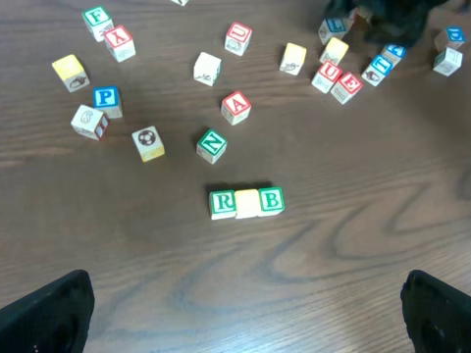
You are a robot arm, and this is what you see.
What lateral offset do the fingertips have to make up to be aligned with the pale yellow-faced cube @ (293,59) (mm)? Right: 73 millimetres.
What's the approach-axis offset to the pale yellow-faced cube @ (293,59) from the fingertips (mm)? Around 429 millimetres.
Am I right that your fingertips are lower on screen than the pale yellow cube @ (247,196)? Yes.
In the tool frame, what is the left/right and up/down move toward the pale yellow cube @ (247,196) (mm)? Right: 4 millimetres, then down: 124 millimetres.
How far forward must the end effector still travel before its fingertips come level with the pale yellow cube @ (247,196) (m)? Around 0.275 metres.
